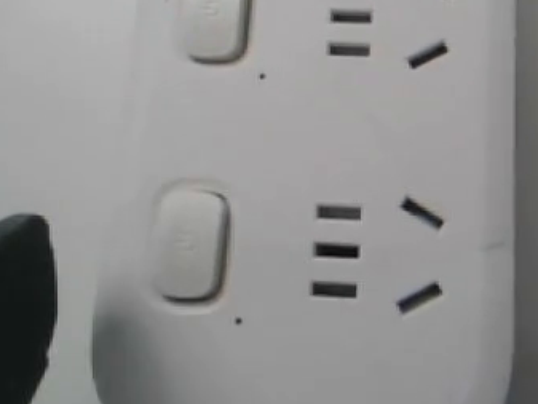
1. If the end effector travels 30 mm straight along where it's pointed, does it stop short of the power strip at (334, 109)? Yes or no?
no
